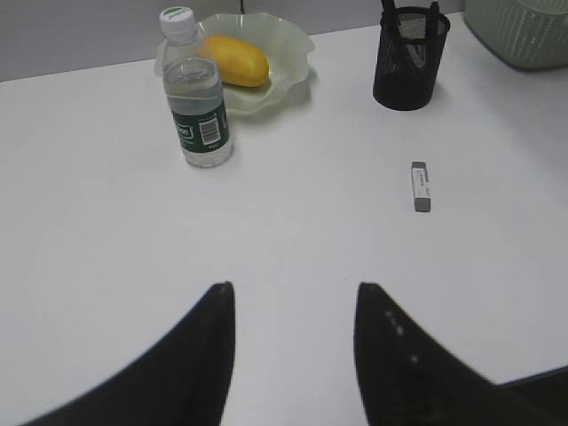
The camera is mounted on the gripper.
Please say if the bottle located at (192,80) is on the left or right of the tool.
left
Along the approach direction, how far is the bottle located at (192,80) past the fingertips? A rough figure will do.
33 centimetres
